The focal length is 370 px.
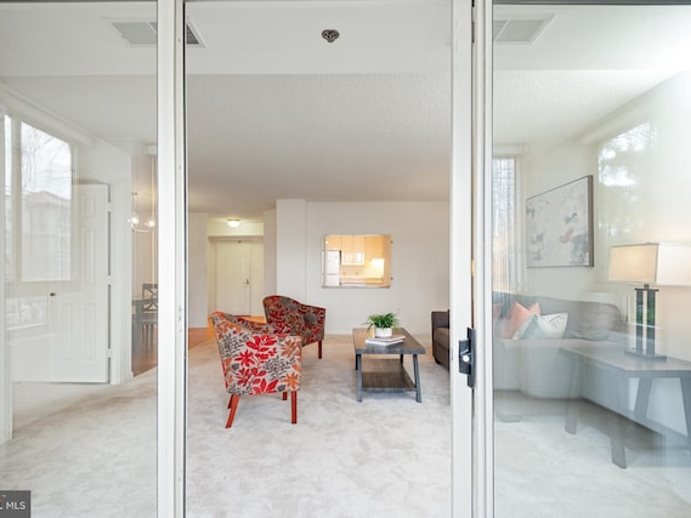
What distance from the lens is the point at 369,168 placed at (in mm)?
4443

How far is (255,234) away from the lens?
9.00m

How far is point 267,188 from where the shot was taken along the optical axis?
5.44 metres

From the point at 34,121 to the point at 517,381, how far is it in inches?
90.8

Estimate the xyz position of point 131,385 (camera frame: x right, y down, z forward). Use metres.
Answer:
(-0.77, 0.45, 1.31)

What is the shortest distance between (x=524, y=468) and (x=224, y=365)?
2.24 meters

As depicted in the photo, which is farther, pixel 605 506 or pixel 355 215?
pixel 355 215

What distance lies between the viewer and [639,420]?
1385 mm

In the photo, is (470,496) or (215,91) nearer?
(470,496)

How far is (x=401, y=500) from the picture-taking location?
6.20 ft

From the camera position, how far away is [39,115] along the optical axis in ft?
5.47

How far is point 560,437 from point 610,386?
10.8 inches

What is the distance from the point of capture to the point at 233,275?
942 centimetres

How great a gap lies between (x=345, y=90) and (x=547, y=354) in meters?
2.08

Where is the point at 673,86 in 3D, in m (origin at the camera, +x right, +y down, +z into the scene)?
(1.18, -0.62, 1.37)

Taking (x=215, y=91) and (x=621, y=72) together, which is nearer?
(x=621, y=72)

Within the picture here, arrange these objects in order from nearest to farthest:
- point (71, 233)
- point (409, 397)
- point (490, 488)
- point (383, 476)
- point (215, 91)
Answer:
1. point (490, 488)
2. point (71, 233)
3. point (383, 476)
4. point (215, 91)
5. point (409, 397)

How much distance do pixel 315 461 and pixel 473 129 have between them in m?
2.06

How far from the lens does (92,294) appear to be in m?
1.52

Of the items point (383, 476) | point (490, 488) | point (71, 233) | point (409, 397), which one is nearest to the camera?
point (490, 488)

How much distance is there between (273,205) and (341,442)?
5018mm

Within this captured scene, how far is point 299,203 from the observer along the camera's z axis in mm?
6315

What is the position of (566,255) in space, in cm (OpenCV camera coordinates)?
(75, -1, 127)
